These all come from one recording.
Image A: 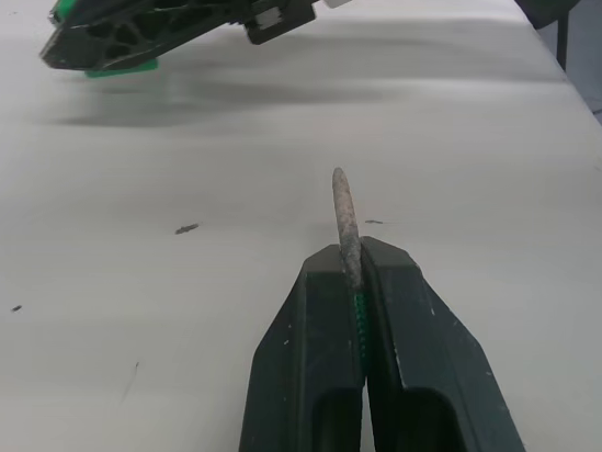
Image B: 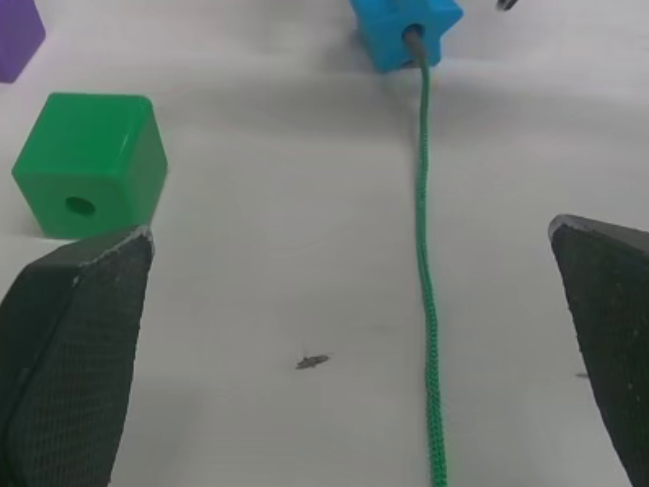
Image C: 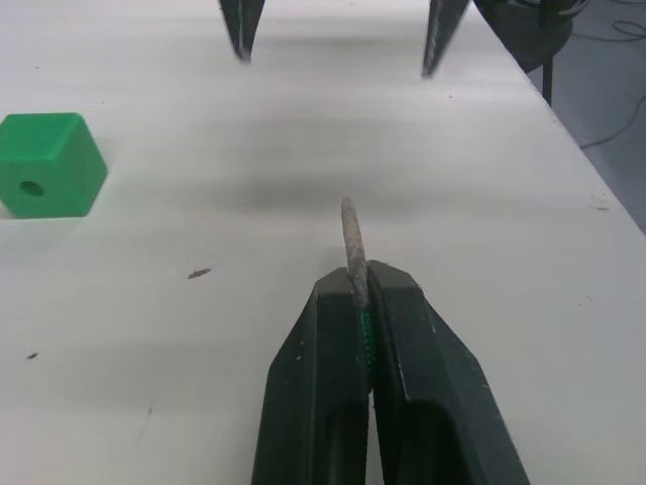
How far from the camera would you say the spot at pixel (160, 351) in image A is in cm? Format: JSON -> {"value_cm": 11.3}
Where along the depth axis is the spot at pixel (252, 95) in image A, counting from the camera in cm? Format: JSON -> {"value_cm": 18.7}
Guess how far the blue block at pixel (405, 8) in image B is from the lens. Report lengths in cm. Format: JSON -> {"value_cm": 19.7}
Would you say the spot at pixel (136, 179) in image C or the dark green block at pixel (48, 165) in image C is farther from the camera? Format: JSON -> {"value": "spot at pixel (136, 179) in image C"}
